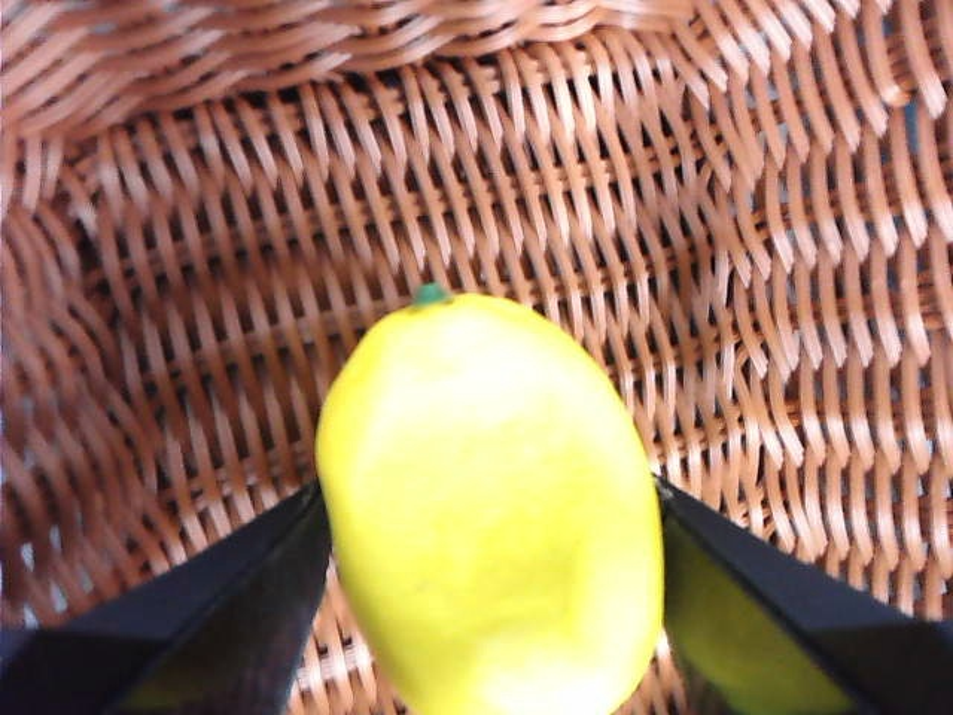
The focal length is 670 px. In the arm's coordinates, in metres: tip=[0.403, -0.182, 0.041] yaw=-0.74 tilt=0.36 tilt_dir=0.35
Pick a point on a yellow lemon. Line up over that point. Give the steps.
Yellow lemon: pixel (490, 520)
Going straight down, the gripper lands at: (487, 495)
Error right in the image: about -0.005 m
Error up in the image: about 0.004 m
Image right, in the arm's axes = (cos(yaw), sin(yaw)) = (cos(-0.74), sin(-0.74)) = (0.738, -0.674)
Image up, in the arm's axes = (-sin(yaw), cos(yaw)) = (0.674, 0.738)
Move = error right * image right + error up * image up = -0.005 * (0.738, -0.674) + 0.004 * (0.674, 0.738) = (-0.001, 0.006) m
Target = tip + move = (0.403, -0.182) + (-0.001, 0.006) = (0.402, -0.176) m
Length of the move = sqrt((-0.001)^2 + 0.006^2) = 0.006 m
Lined up already (within 0.02 m)? 0.006 < 0.02, so yes
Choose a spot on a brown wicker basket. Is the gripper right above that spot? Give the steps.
Brown wicker basket: pixel (669, 225)
Going straight down, the gripper lands at: (487, 495)
Error right in the image: about 0.047 m
Error up in the image: about 0.057 m
Image right, in the arm's axes = (cos(yaw), sin(yaw)) = (cos(-0.74), sin(-0.74)) = (0.738, -0.674)
Image up, in the arm's axes = (-sin(yaw), cos(yaw)) = (0.674, 0.738)
Move = error right * image right + error up * image up = 0.047 * (0.738, -0.674) + 0.057 * (0.674, 0.738) = (0.073, 0.010) m
Target = tip + move = (0.403, -0.182) + (0.073, 0.010) = (0.476, -0.172) m
Length of the move = sqrt(0.073^2 + 0.010^2) = 0.074 m
Lined up (within 0.02 m)? 0.074 >= 0.02, so no
